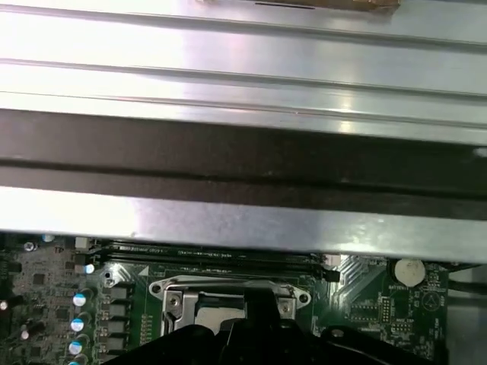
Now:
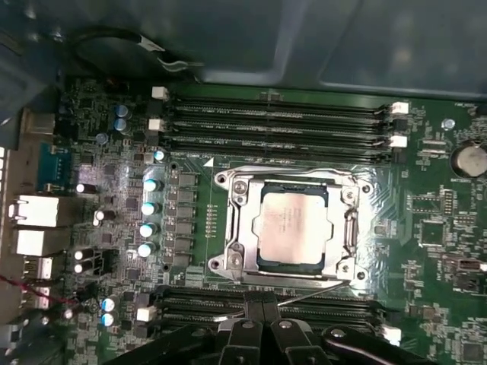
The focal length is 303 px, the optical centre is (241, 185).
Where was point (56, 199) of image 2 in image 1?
out of view
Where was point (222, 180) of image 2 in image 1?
[157, 290]
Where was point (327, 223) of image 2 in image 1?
hidden
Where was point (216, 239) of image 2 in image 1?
hidden
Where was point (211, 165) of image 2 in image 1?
[146, 274]
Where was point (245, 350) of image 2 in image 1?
on the gripper
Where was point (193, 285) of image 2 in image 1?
out of view
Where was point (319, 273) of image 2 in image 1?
out of view
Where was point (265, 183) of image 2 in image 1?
[200, 295]
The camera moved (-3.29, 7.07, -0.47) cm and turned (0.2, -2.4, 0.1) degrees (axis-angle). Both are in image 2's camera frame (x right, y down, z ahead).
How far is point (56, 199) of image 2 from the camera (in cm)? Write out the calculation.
Match in image 1: out of view, so can't triangulate
Depth ≈ 17.0 cm
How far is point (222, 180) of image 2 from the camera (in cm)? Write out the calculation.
Match in image 1: (157, 290)
Lens distortion: small
Without the rotation = (157, 290) rotated by (-0.2, 2.4, -0.1) degrees = (171, 290)
Shift in y = 290 − 180 = 110 px
Pixels from centre = 290 − 185 = 105 px
Depth = (focal length × move down − pixels from centre × move ahead) / shift = (303 × 7.07 − 105 × (-0.47)) / 110 = (2142.21 − (-49.35)) / 110 = 2191.56 / 110 = 19.9 cm
